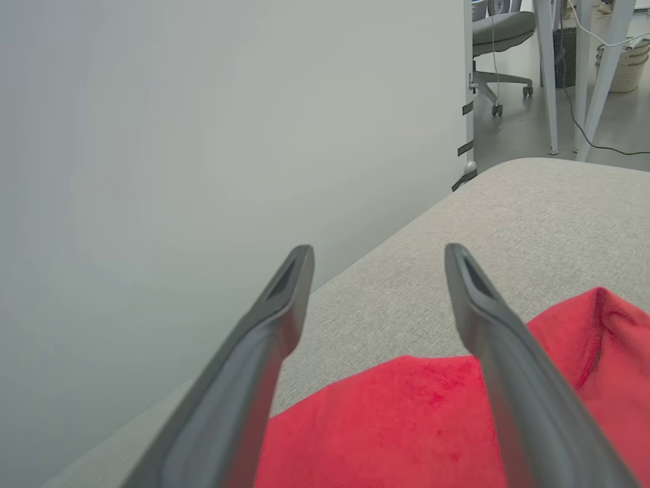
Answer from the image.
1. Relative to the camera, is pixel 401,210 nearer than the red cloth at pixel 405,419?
no
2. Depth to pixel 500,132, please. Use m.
1.726 meters
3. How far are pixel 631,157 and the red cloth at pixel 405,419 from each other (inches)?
72.5 inches
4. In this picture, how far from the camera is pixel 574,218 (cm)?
35.4 centimeters
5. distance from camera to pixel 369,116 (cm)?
59.5 centimeters
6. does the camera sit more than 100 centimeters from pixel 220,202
no
